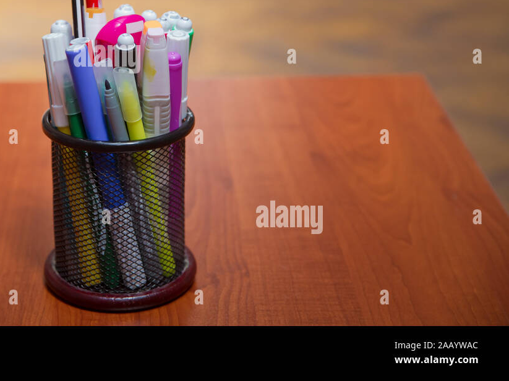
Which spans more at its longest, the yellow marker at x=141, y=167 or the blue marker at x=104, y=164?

the blue marker

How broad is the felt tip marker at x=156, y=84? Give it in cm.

1.4 centimeters

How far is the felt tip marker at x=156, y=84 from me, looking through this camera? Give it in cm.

78.5 centimeters

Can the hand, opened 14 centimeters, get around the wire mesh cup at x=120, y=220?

yes

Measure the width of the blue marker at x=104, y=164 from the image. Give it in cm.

1.2 centimeters

